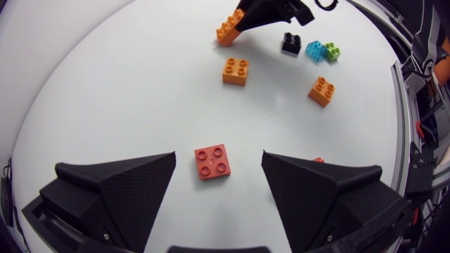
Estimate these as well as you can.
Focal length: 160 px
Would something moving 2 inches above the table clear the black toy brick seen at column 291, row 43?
Yes
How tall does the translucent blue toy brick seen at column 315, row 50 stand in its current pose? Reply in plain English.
Its top is 0.8 inches up.
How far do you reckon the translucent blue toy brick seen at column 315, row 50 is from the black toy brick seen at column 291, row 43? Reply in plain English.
Close to 1.8 inches.
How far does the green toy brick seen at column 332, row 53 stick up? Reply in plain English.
It's 0.9 inches tall.
